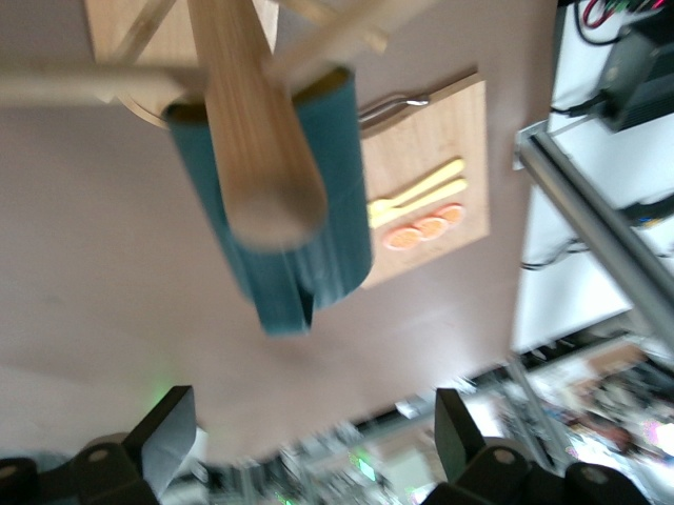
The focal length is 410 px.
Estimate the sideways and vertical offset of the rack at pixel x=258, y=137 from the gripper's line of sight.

1.0 cm to the left; 9.8 cm up

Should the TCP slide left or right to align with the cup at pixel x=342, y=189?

Right

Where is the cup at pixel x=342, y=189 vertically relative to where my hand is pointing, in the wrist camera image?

8.8 cm up

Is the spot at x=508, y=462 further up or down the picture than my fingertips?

Down

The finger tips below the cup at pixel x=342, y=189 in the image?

Yes

